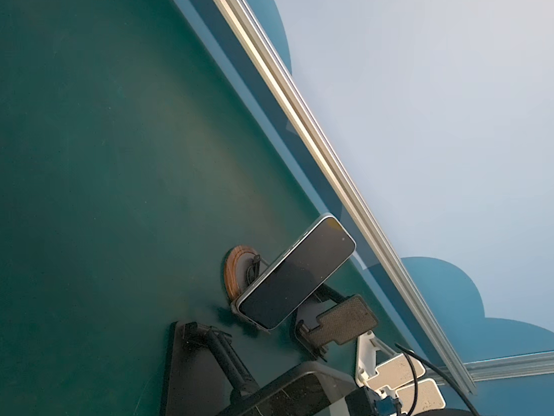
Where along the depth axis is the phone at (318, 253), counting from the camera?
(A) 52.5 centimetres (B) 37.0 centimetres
B

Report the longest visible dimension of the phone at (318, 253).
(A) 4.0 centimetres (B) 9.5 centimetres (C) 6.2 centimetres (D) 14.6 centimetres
D

